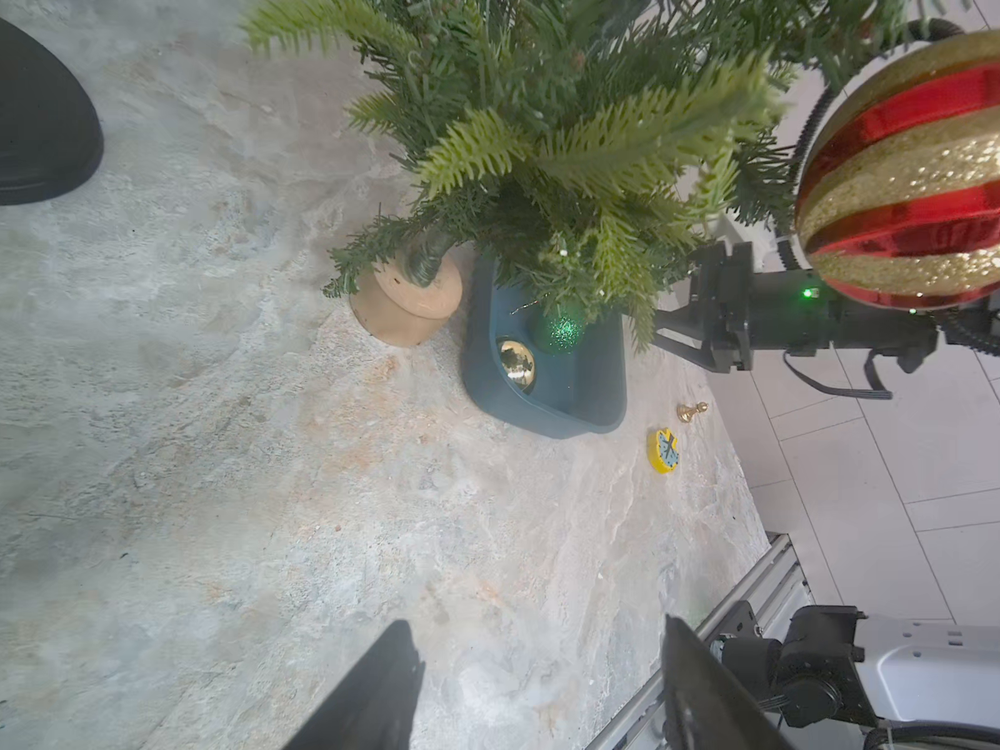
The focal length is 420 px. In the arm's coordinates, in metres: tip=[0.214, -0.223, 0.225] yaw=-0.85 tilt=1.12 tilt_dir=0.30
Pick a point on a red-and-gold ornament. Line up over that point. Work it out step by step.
Red-and-gold ornament: pixel (960, 162)
Going straight down, the gripper lands at: (302, 633)
Offset right in the picture ≈ 0.088 m
Offset up in the picture ≈ 0.121 m
Picture right, in the arm's axes = (cos(yaw), sin(yaw)) = (cos(-0.85), sin(-0.85)) = (0.660, -0.751)
Picture up, in the arm's axes = (-sin(yaw), cos(yaw)) = (0.751, 0.660)
Move = offset right × picture right + offset up × picture up = 0.088 × (0.660, -0.751) + 0.121 × (0.751, 0.660) = (0.149, 0.014) m
Target = tip + move = (0.214, -0.223) + (0.149, 0.014) = (0.363, -0.209) m
Length of the move = √(0.149² + 0.014²) = 0.150 m
Already lined up (within 0.02 m)? 0.150 ≥ 0.02, so no
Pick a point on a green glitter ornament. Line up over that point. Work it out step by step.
Green glitter ornament: pixel (552, 339)
Going straight down, the gripper lands at: (302, 633)
Offset right in the picture ≈ 0.170 m
Offset up in the picture ≈ 0.253 m
Picture right, in the arm's axes = (cos(yaw), sin(yaw)) = (cos(-0.85), sin(-0.85)) = (0.660, -0.751)
Picture up, in the arm's axes = (-sin(yaw), cos(yaw)) = (0.751, 0.660)
Move = offset right × picture right + offset up × picture up = 0.170 × (0.660, -0.751) + 0.253 × (0.751, 0.660) = (0.302, 0.039) m
Target = tip + move = (0.214, -0.223) + (0.302, 0.039) = (0.516, -0.184) m
Length of the move = √(0.302² + 0.039²) = 0.305 m
Already lined up (within 0.02 m)? 0.305 ≥ 0.02, so no
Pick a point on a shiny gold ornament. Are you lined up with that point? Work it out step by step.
Shiny gold ornament: pixel (514, 350)
Going straight down, the gripper lands at: (302, 633)
Offset right in the picture ≈ 0.126 m
Offset up in the picture ≈ 0.224 m
Picture right, in the arm's axes = (cos(yaw), sin(yaw)) = (cos(-0.85), sin(-0.85)) = (0.660, -0.751)
Picture up, in the arm's axes = (-sin(yaw), cos(yaw)) = (0.751, 0.660)
Move = offset right × picture right + offset up × picture up = 0.126 × (0.660, -0.751) + 0.224 × (0.751, 0.660) = (0.251, 0.053) m
Target = tip + move = (0.214, -0.223) + (0.251, 0.053) = (0.465, -0.170) m
Length of the move = √(0.251² + 0.053²) = 0.257 m
Lined up (within 0.02 m)? 0.257 ≥ 0.02, so no
